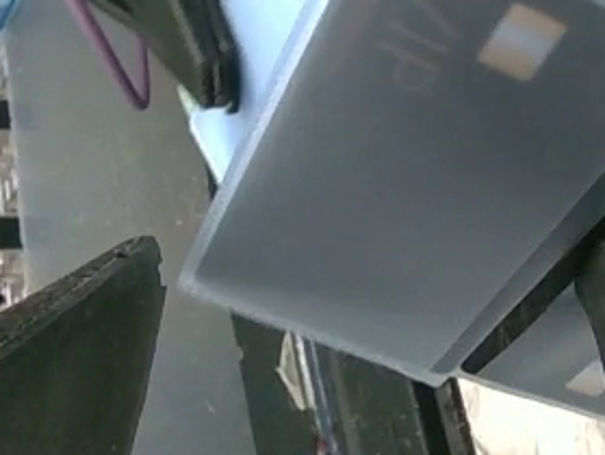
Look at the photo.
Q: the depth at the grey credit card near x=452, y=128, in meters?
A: The depth is 0.120 meters.
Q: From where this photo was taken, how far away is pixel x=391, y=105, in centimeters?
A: Its depth is about 12.0 centimeters.
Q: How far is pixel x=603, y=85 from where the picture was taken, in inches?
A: 4.3 inches, roughly.
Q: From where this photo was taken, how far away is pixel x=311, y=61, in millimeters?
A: That's 117 millimeters.
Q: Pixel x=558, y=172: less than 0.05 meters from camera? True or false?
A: False.
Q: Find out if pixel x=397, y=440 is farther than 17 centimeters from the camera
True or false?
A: True.
